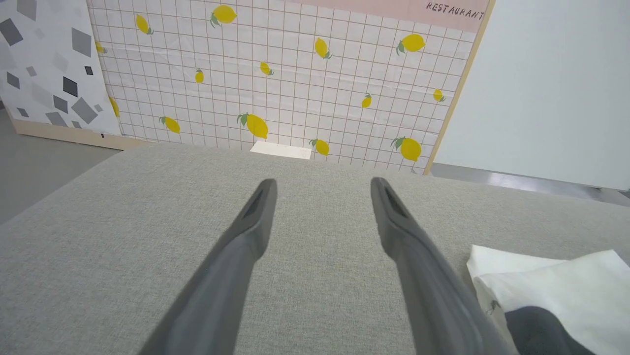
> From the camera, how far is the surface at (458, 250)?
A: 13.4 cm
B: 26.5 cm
B
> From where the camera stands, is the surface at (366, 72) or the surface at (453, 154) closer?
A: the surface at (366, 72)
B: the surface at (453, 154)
A
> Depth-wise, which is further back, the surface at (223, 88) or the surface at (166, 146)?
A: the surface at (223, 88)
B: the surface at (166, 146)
A
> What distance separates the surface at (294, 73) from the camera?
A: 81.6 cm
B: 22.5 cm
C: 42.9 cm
A
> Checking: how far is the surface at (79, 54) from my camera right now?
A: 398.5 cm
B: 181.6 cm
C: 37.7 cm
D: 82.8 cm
D
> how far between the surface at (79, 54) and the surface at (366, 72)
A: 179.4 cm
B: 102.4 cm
B
